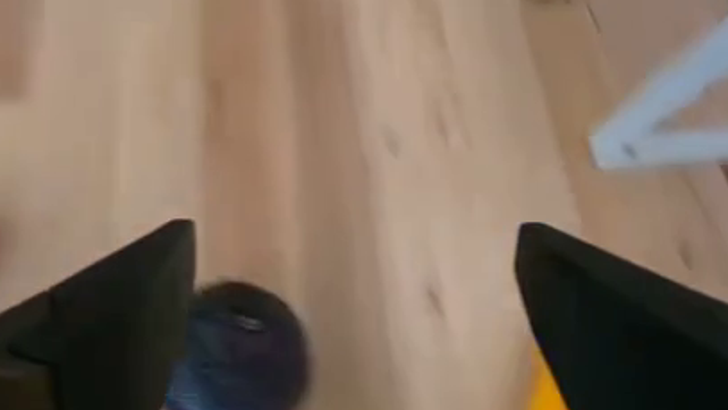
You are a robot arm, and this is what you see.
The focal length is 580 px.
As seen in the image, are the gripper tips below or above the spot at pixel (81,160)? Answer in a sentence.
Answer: In the image, the gripper tips are below the spot at pixel (81,160).
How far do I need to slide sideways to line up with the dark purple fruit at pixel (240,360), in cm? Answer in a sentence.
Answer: Lining my fingers up with the dark purple fruit at pixel (240,360) takes a sideways move of 3.3 cm left.
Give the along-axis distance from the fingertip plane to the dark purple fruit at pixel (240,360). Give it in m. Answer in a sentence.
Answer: Ignoring sideways offset, the dark purple fruit at pixel (240,360) is ahead of the fingertips along the approach axis by 0.061 m.
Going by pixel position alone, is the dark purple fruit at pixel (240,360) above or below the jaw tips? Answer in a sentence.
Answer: The dark purple fruit at pixel (240,360) appears below the jaw tips in the shot.
